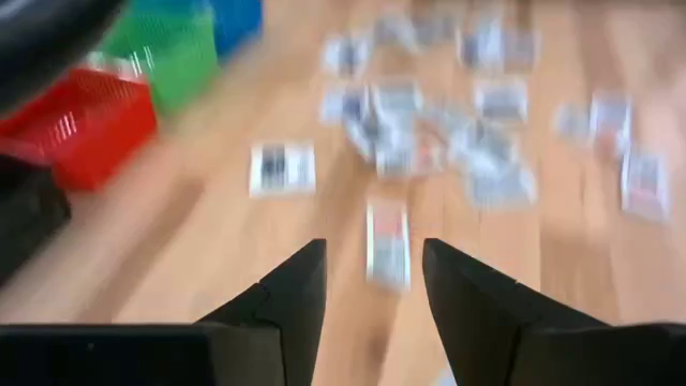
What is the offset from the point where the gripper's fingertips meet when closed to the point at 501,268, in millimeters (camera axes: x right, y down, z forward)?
(98, 31, 130)

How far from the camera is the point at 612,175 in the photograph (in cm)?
28.8

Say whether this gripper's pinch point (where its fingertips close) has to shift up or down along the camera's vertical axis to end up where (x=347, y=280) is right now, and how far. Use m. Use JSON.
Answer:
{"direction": "down", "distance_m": 0.039}

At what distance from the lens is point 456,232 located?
260mm

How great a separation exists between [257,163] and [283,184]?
37 millimetres

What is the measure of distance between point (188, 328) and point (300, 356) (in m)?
0.042

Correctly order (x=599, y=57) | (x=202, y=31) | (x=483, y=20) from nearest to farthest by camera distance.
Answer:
(x=202, y=31) → (x=599, y=57) → (x=483, y=20)

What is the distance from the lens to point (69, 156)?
25.9cm

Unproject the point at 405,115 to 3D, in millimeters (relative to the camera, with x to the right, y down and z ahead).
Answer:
(60, -81, 347)

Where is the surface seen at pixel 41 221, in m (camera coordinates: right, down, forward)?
(-0.225, 0.018, 0.254)

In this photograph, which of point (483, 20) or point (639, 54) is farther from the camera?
point (483, 20)

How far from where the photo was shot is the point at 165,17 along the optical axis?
1.291ft

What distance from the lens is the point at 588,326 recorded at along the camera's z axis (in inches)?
2.17

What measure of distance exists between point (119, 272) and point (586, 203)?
0.358 metres

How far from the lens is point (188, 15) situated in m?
0.380

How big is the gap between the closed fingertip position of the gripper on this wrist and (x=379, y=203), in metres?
0.172

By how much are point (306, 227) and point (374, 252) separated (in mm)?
56

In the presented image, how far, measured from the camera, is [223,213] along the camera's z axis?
0.916 ft

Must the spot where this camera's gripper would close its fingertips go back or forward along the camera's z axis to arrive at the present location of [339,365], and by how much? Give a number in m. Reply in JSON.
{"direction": "forward", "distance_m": 0.095}

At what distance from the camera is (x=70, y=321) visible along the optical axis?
0.228 meters

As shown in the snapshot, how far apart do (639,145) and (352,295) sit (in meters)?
0.292

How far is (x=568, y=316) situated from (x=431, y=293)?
0.040 metres

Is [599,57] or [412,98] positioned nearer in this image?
[412,98]

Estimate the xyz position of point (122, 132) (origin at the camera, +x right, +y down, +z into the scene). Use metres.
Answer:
(-0.195, -0.056, 0.301)

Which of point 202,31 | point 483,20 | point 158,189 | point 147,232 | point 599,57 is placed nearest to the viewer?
point 147,232

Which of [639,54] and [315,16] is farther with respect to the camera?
[315,16]

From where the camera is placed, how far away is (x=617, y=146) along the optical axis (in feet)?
1.009
